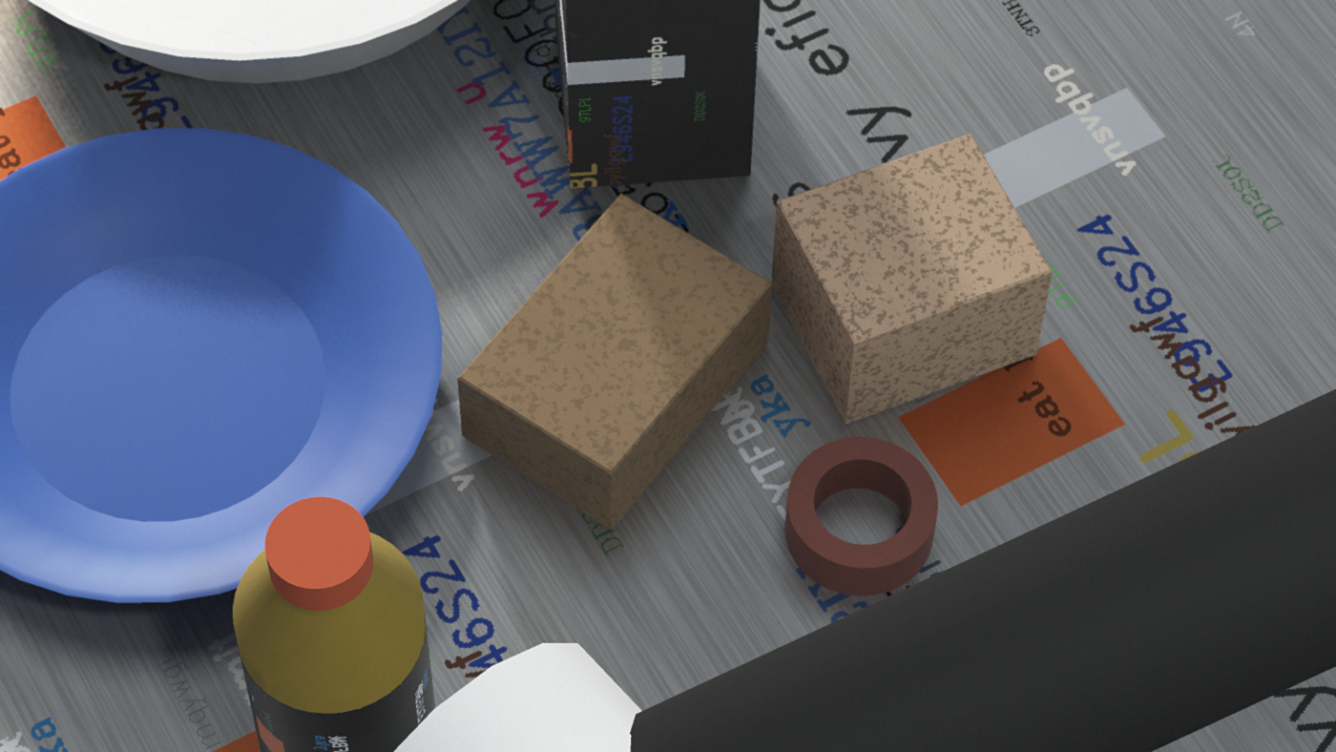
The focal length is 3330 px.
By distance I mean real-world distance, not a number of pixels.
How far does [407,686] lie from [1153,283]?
321 millimetres

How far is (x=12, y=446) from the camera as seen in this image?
1.11 meters

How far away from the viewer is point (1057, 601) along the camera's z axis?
27.24 inches

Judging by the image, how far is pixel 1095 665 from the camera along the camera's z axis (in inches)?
27.09

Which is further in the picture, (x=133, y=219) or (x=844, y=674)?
(x=133, y=219)

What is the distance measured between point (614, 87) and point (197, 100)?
164mm

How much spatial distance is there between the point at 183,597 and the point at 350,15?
0.25 m

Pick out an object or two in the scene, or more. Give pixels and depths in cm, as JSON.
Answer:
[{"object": "bottle", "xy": [332, 635], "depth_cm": 95.5}, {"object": "box", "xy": [908, 278], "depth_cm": 108.9}]

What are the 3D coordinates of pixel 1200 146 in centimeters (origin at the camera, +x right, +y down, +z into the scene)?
(18.9, -8.2, 118.3)

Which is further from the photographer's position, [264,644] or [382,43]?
[382,43]

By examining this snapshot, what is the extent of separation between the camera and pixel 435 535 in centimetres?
109.6

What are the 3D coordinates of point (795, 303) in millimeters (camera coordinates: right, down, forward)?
(43, -24, 1127)

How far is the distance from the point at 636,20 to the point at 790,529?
174 millimetres

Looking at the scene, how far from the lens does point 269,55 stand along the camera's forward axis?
1143 mm

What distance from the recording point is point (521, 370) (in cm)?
108.5

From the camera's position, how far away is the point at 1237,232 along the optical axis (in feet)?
3.82

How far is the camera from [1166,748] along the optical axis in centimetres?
105.8
